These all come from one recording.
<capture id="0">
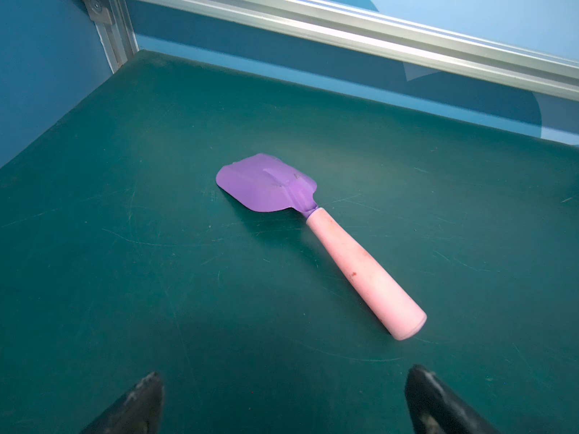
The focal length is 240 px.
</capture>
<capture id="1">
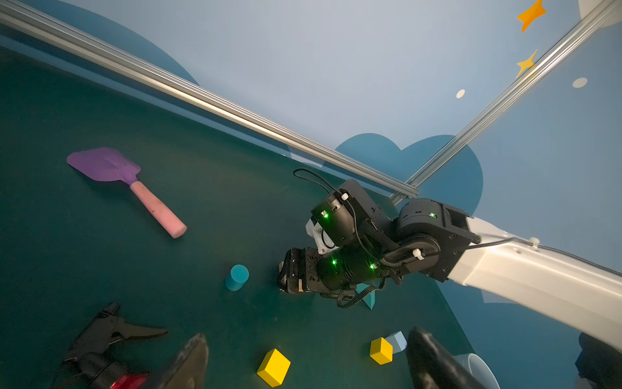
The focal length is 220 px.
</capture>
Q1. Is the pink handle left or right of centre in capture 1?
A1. Left.

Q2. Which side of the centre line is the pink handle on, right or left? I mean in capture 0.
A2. Right.

